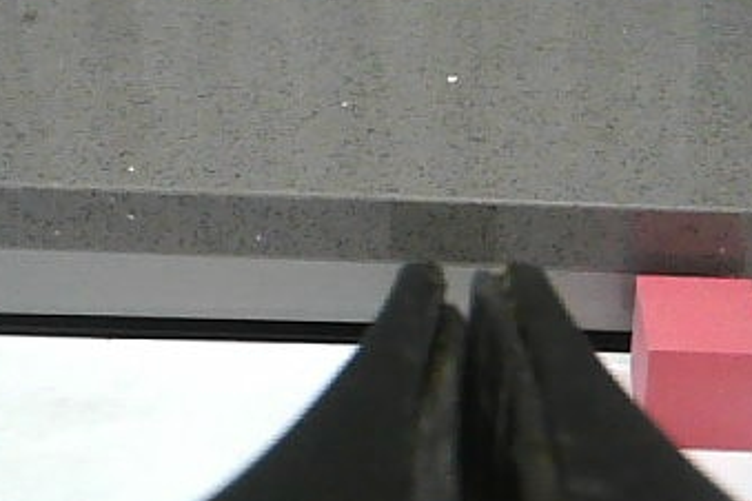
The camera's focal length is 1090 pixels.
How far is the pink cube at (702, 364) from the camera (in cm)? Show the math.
Actual span: about 8.2 cm
Opposite edges: (698, 446), (707, 277)
Span in the image = sqrt((707 - 698)^2 + (446 - 277)^2) = 169 px
Distance from the camera = focal length * actual span / span in the image = 1090 * 8.2 / 169 = 52.9 cm
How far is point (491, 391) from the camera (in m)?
0.110
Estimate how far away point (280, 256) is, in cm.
58.6
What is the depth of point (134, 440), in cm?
53.8
